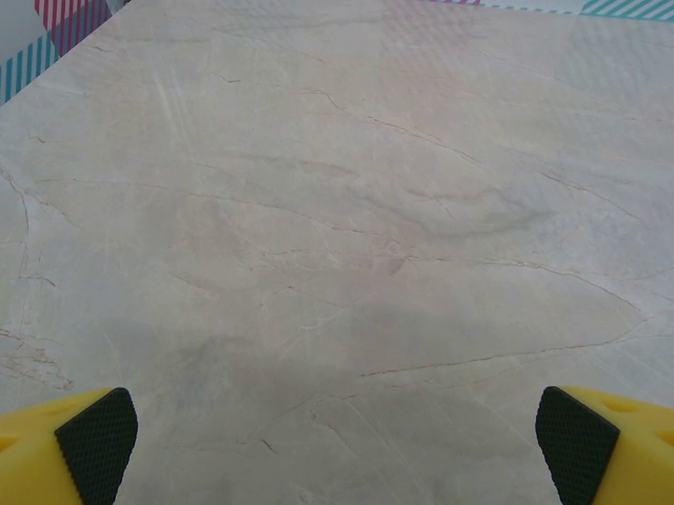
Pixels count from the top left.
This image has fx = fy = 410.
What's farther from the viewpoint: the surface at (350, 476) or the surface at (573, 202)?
the surface at (573, 202)
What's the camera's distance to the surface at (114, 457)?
0.086 metres
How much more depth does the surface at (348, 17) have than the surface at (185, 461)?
0.191 metres
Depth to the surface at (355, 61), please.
0.282 metres
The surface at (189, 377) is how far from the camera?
0.151 metres
